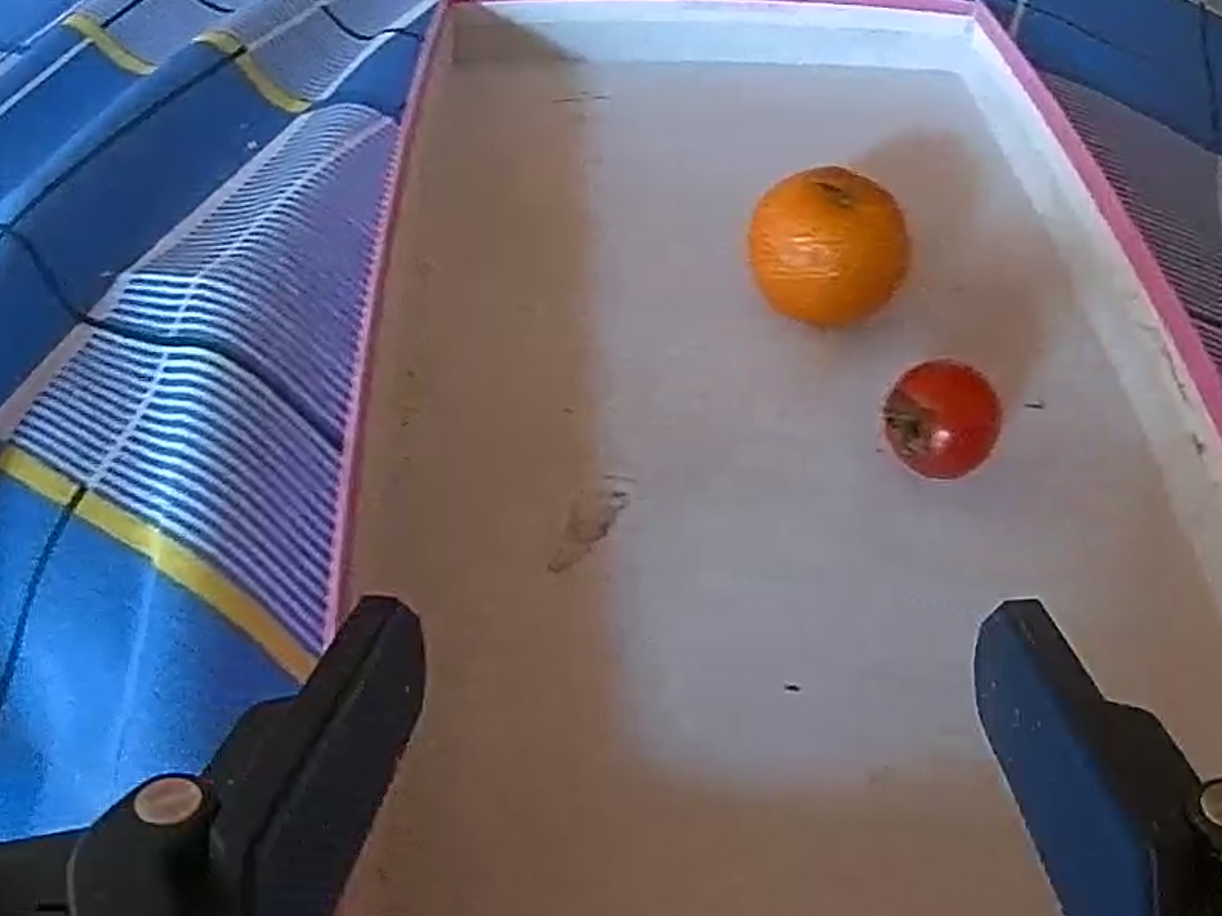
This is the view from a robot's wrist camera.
the small red fruit width across ... 1.0in
distance camera to the blue checked cloth ... 10.4in
closer to viewer the small red fruit vs the pink-rimmed white tray ... the pink-rimmed white tray
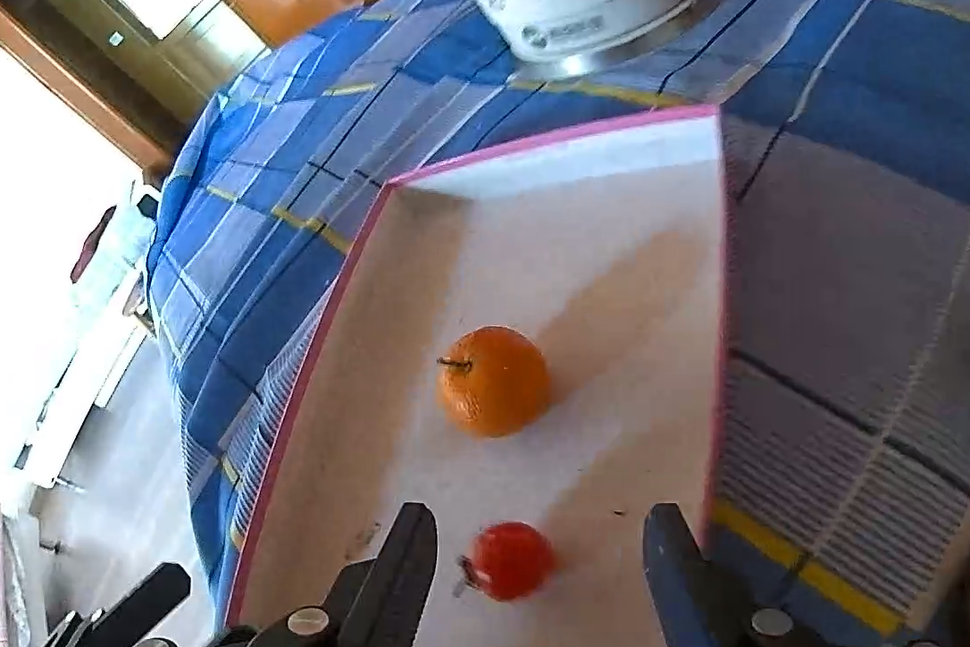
distance camera to the cloth near (899, 110) ... 7.5in
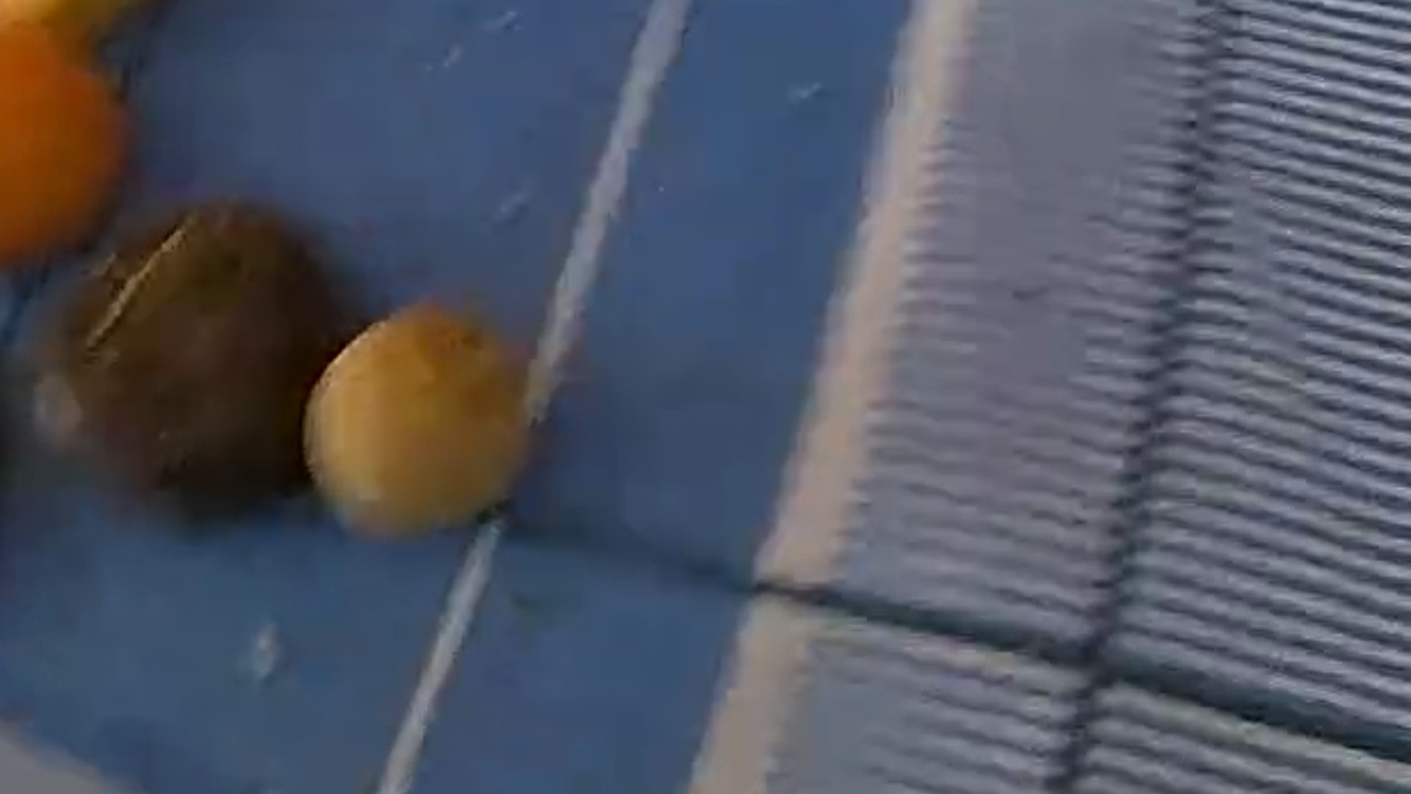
distance camera to the small tan round fruit near (412, 422) ... 6.5in
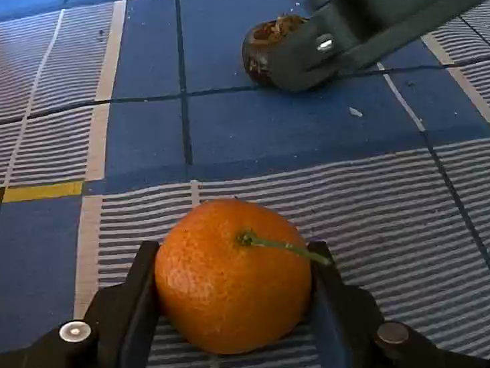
distance camera to the orange near (233, 297) ... 3.4in
